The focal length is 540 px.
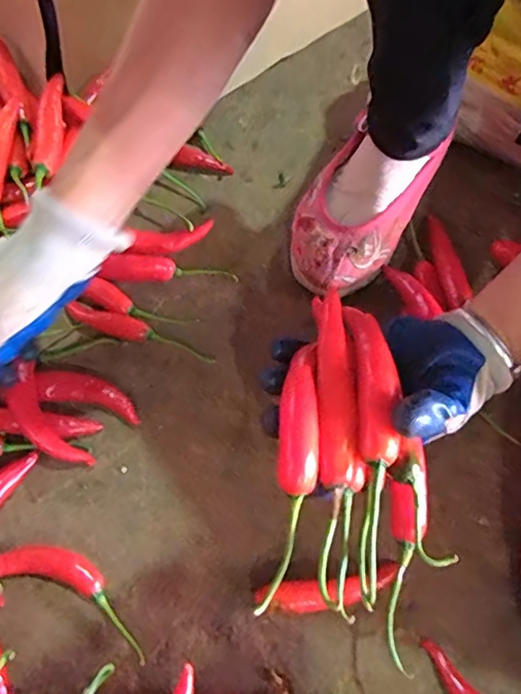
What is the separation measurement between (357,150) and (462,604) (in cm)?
36.8

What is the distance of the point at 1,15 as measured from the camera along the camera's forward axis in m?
0.54

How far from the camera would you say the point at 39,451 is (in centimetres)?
40.7

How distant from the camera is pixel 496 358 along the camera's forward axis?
364mm

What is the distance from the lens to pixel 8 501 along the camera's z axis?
0.40 meters

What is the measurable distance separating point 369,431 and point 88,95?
482 mm

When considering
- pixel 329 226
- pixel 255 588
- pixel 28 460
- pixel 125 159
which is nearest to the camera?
pixel 125 159

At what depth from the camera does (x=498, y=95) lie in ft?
1.61

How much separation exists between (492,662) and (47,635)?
0.957ft

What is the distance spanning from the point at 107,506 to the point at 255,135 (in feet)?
1.29

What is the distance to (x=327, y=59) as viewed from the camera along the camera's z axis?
60.5 centimetres

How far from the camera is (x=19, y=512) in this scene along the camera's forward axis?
0.40 m

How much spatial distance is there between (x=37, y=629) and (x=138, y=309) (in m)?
0.24

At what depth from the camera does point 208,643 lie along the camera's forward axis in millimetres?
353

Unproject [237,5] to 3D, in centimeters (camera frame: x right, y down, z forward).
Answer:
(-1.3, -20.2, 32.0)

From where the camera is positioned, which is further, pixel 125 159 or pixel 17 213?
pixel 17 213

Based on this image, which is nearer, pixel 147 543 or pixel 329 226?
pixel 147 543

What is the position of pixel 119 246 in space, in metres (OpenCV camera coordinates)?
(-0.089, -0.064, 0.341)

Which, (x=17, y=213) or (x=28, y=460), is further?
(x=17, y=213)

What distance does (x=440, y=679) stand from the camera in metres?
0.34

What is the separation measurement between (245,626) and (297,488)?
0.14 meters

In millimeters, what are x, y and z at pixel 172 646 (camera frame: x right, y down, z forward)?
(-57, 196, 353)

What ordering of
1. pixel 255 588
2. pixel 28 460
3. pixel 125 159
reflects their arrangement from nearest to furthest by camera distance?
pixel 125 159 → pixel 255 588 → pixel 28 460
